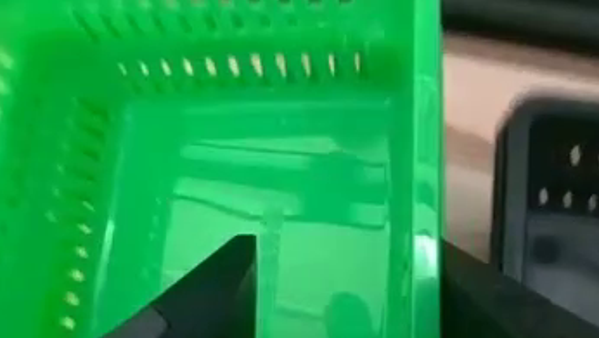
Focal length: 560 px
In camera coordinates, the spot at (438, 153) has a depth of 0.098 m.
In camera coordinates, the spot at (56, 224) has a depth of 0.160 m.
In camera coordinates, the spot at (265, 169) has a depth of 0.163 m.
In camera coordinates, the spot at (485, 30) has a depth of 0.214 m.
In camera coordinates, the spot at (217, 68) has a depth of 0.165 m.
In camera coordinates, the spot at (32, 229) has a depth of 0.154 m.
